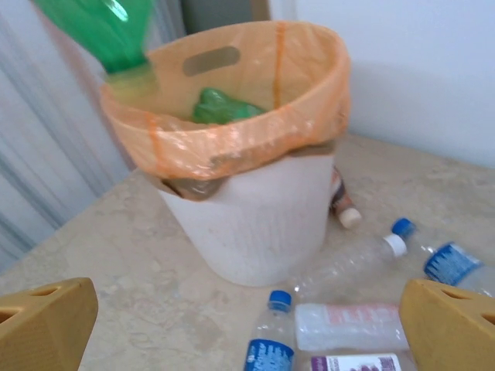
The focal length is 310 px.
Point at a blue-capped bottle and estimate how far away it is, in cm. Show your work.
Pixel: (272, 344)
Opposite edges: (254, 329), (294, 335)
Size in the image = √((294 - 254)² + (335 - 329)²) = 40 px
True size ≈ 4.9 cm
Depth = focal length × true size / size in the image = 310 × 4.9 / 40 = 38.0 cm
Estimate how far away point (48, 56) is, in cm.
57.5
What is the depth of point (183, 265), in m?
0.513
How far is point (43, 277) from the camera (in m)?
0.551
